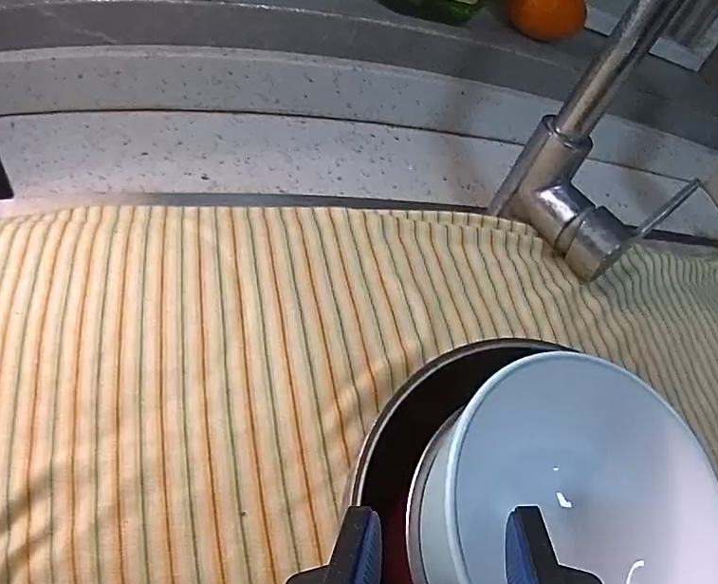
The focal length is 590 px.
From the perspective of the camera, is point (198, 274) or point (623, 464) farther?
point (198, 274)

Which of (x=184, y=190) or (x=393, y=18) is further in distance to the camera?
(x=393, y=18)

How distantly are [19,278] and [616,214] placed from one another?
463mm

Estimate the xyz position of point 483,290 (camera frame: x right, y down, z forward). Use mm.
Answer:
(69, -2, 322)

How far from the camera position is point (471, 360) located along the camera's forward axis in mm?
189

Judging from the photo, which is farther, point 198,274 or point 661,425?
point 198,274

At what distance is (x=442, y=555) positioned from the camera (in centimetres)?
13.0

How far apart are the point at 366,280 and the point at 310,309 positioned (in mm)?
39

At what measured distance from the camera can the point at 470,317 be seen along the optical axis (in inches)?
11.95

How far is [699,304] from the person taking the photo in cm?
37.4

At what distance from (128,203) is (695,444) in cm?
32.3

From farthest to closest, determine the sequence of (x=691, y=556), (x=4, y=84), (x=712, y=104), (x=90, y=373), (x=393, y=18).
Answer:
(x=712, y=104)
(x=393, y=18)
(x=4, y=84)
(x=90, y=373)
(x=691, y=556)

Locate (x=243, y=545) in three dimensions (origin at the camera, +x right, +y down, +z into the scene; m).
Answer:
(-0.046, 0.092, 0.200)

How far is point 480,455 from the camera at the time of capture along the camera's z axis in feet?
0.515

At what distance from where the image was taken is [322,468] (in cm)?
22.8

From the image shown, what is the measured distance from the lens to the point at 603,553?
164mm

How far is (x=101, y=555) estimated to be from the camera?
0.182 m

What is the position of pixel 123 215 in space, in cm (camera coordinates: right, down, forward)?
(-12.8, -4.4, 29.8)

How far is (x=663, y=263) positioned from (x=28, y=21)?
1.596 ft

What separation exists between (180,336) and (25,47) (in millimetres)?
271

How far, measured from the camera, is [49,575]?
17.2 cm

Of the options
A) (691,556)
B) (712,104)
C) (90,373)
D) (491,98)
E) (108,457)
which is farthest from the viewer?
(712,104)

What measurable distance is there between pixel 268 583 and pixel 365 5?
399 millimetres
